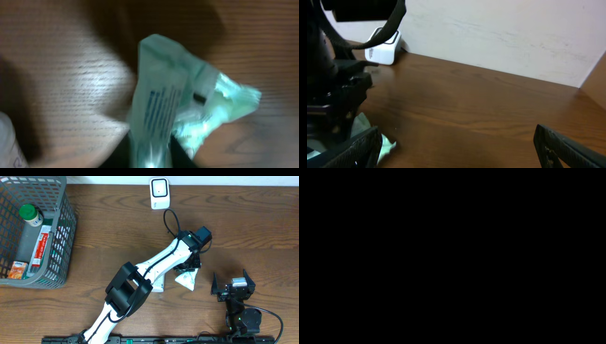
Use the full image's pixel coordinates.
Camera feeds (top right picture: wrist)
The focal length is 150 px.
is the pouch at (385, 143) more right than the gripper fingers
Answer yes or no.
No
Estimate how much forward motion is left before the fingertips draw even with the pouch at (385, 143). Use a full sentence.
In the pointing direction, the distance still to close between the jaws and the pouch at (385, 143) is 11.1 cm.
